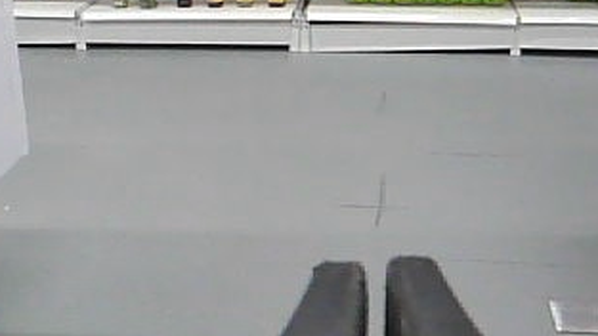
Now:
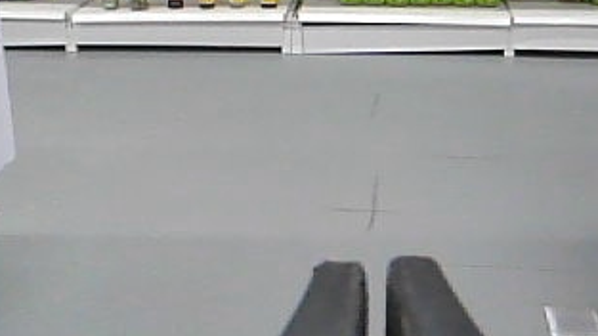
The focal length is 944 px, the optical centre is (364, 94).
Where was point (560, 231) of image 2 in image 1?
[565, 228]
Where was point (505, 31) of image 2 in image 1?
[511, 30]
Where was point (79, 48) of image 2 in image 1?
[89, 46]
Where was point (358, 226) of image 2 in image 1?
[365, 222]
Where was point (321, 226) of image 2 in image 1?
[329, 221]
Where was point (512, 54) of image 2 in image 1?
[519, 53]
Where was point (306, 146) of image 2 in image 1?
[314, 143]
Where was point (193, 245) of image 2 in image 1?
[202, 240]
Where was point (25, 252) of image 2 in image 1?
[37, 246]
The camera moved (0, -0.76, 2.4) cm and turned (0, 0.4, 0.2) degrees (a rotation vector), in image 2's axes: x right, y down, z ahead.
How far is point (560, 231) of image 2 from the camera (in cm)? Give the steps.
Same point in image 1: (565, 228)
Lens distortion: small
Without the rotation = (565, 228) rotated by (0, -0.4, -0.2) degrees = (559, 227)
Disparity in y = 227 - 231 = -4 px, too small to triangulate
Depth by eye ≈ 234.3 cm
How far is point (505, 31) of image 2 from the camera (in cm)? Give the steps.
Same point in image 1: (511, 30)
Lens distortion: small
Without the rotation = (511, 30) rotated by (0, -0.4, -0.2) degrees = (504, 30)
Disparity in x = 504 - 505 = -1 px, too small to triangulate
Depth by eye ≈ 387.8 cm
